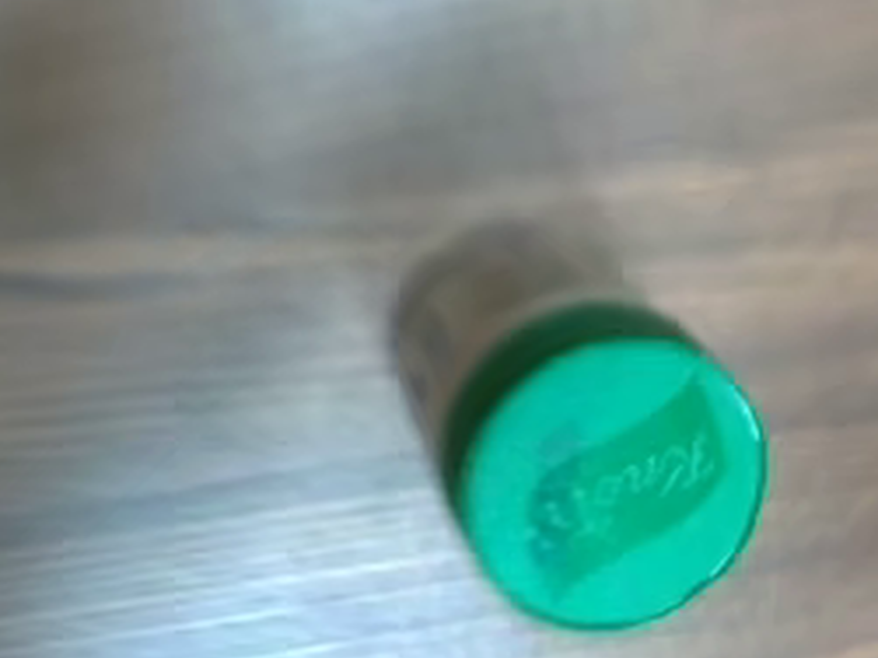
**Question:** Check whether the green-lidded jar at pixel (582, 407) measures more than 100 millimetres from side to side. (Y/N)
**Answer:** N.

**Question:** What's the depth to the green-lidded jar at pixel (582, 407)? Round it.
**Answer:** I'd say 22 centimetres.

